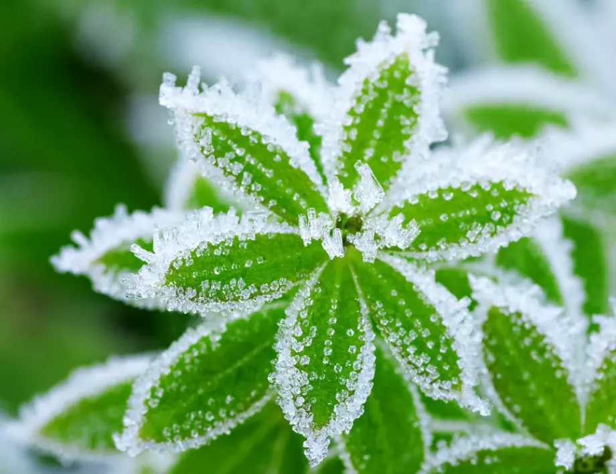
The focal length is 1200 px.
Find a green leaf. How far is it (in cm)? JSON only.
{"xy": [325, 359], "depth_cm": 15.2}
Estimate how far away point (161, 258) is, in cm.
14.6
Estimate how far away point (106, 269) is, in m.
0.170
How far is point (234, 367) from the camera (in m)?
0.164
